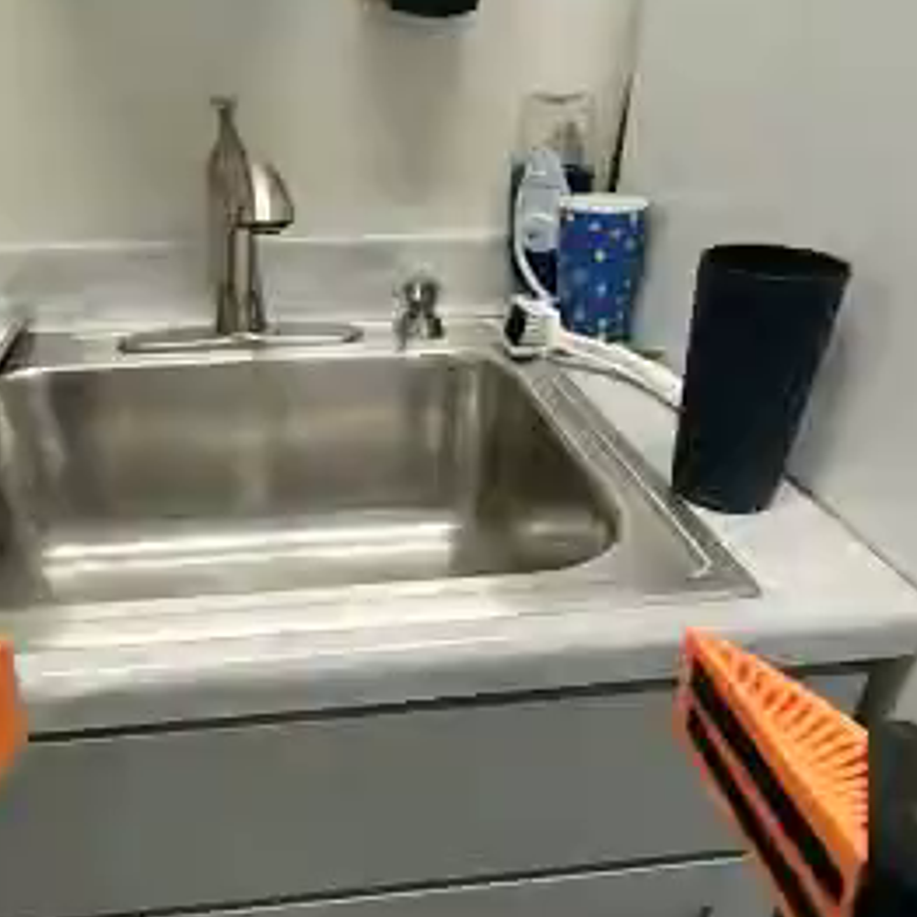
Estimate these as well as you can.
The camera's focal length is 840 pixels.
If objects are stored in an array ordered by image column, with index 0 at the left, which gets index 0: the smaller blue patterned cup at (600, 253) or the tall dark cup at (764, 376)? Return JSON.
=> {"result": "the smaller blue patterned cup"}
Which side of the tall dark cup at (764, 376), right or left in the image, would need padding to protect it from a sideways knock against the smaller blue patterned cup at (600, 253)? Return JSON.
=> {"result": "left"}
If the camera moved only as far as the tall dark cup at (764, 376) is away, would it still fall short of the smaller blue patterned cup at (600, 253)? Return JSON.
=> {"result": "yes"}
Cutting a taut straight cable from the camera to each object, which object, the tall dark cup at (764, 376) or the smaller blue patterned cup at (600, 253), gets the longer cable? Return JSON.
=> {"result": "the smaller blue patterned cup"}
